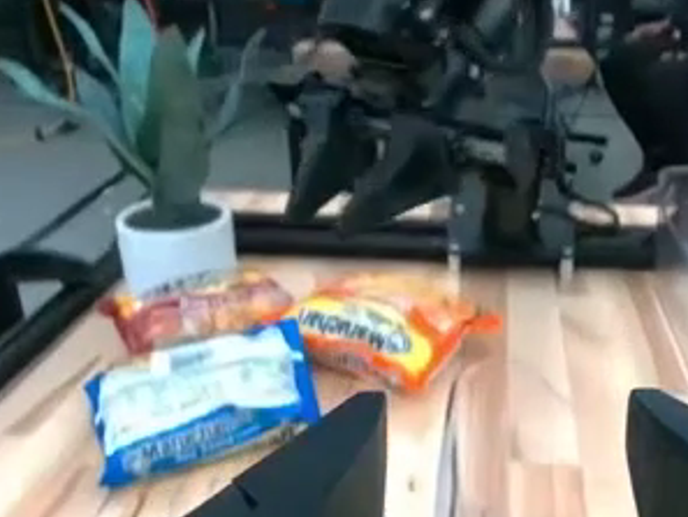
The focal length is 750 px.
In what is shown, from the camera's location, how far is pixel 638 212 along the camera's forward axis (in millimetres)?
821

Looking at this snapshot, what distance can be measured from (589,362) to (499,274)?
0.176 m

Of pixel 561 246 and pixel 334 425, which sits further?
pixel 561 246

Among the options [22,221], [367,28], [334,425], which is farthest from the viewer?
[22,221]

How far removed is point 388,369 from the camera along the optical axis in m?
0.547

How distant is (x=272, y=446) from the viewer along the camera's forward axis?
19.75 inches

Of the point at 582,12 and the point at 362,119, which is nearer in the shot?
the point at 362,119

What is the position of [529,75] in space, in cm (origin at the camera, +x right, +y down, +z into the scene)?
(13.5, -13.2, 53.6)

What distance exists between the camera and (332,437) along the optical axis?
88 mm

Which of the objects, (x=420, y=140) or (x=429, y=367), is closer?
(x=420, y=140)

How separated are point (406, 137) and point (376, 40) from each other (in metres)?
0.061

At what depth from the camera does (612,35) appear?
2.264 m

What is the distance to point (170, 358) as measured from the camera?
535 mm

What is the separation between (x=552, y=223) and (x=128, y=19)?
1.392ft

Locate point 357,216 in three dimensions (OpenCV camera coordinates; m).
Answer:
(0.011, -0.027, 0.498)

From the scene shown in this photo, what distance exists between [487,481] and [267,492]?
16.39 inches

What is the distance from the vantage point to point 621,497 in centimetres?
43.8

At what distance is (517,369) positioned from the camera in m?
0.575

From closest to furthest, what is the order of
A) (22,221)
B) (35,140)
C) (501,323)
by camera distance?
1. (501,323)
2. (22,221)
3. (35,140)

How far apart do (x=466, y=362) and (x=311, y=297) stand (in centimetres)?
13.5

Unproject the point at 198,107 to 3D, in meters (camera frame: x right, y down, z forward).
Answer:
(-0.115, -0.120, 0.627)

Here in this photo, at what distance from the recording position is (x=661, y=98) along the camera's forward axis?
7.409 ft

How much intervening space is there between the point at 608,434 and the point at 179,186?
0.413m
